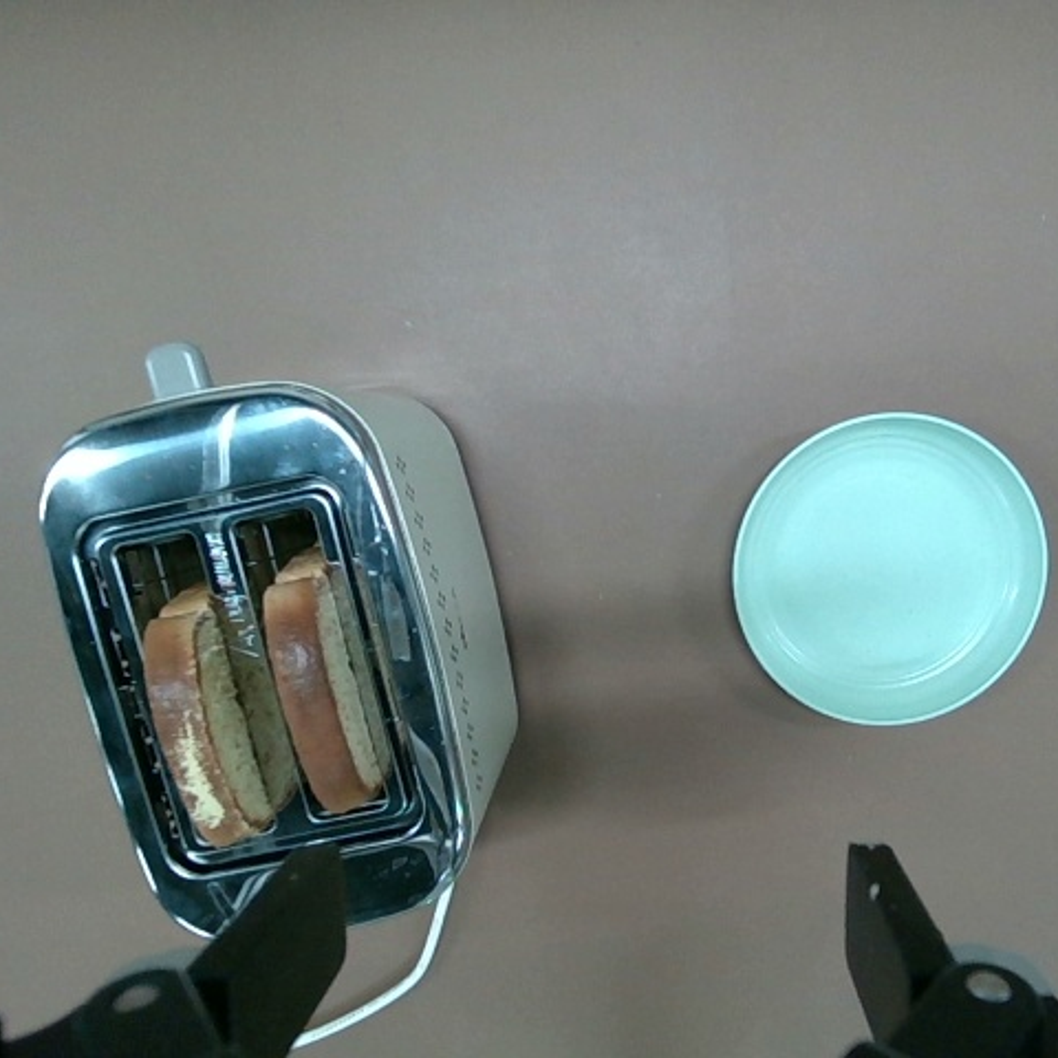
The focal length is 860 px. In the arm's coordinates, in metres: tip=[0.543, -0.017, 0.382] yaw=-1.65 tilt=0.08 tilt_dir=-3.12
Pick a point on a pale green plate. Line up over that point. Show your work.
Pale green plate: pixel (893, 545)
Where the gripper would land: (632, 537)
Error right in the picture ≈ 0.167 m
Error up in the picture ≈ -0.009 m
Picture right, in the arm's axes = (cos(yaw), sin(yaw)) = (cos(-1.65), sin(-1.65)) = (-0.079, -0.997)
Picture up, in the arm's axes = (-sin(yaw), cos(yaw)) = (0.997, -0.079)
Move = error right × picture right + error up × picture up = 0.167 × (-0.079, -0.997) + (-0.009) × (0.997, -0.079) = (-0.022, -0.166) m
New position = tip + move = (0.543, -0.017) + (-0.022, -0.166) = (0.521, -0.183) m
Length of the move = √((-0.022)² + (-0.166)²) = 0.167 m
Lined up before the move (within 0.02 m)? 0.167 ≥ 0.02, so no
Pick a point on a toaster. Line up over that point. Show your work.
Toaster: pixel (201, 486)
Where the gripper would land: (632, 537)
Error right in the picture ≈ -0.175 m
Error up in the picture ≈ 0.056 m
Picture right, in the arm's axes = (cos(yaw), sin(yaw)) = (cos(-1.65), sin(-1.65)) = (-0.079, -0.997)
Picture up, in the arm's axes = (-sin(yaw), cos(yaw)) = (0.997, -0.079)
Move = error right × picture right + error up × picture up = -0.175 × (-0.079, -0.997) + 0.056 × (0.997, -0.079) = (0.070, 0.170) m
New position = tip + move = (0.543, -0.017) + (0.070, 0.170) = (0.613, 0.153) m
Length of the move = √(0.070² + 0.170²) = 0.184 m
Lined up before the move (within 0.02 m)? 0.184 ≥ 0.02, so no
